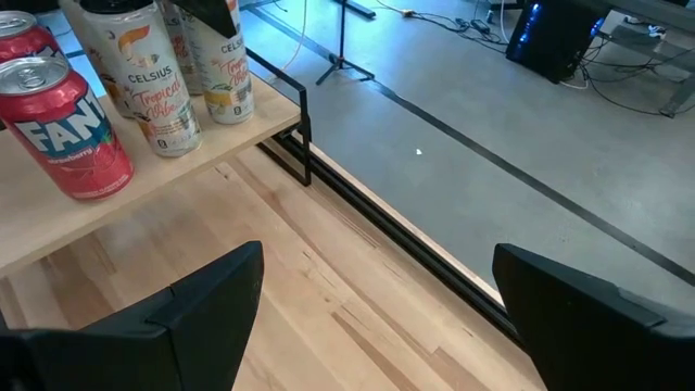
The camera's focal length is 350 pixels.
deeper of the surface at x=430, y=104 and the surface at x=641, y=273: surface at x=430, y=104
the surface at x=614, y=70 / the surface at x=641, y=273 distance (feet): 6.1
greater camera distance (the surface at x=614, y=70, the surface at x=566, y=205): surface at x=614, y=70
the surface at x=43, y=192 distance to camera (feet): 1.1
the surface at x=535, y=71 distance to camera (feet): 8.5
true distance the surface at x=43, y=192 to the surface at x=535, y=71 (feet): 9.6
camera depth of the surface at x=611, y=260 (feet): 5.1
